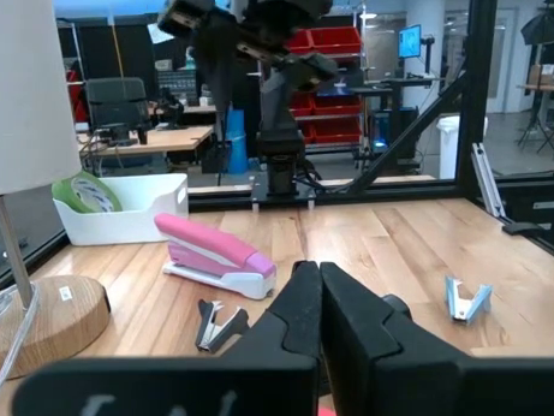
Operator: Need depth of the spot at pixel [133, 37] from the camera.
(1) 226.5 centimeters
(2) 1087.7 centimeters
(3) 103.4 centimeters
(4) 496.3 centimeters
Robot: (4)
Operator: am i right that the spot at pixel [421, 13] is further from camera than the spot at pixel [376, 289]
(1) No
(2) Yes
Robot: (2)
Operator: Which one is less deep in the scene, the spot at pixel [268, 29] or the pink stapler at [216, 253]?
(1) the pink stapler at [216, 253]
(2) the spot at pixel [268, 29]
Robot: (2)
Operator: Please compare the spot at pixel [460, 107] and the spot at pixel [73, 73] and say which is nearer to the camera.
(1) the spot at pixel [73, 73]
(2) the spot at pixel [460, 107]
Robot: (2)
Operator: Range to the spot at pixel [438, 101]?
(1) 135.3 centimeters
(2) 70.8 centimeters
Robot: (2)
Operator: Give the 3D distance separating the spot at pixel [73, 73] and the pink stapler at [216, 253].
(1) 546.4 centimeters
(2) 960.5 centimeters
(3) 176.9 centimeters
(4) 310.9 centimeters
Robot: (1)
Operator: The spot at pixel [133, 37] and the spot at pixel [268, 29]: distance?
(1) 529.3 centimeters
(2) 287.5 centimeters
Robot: (1)
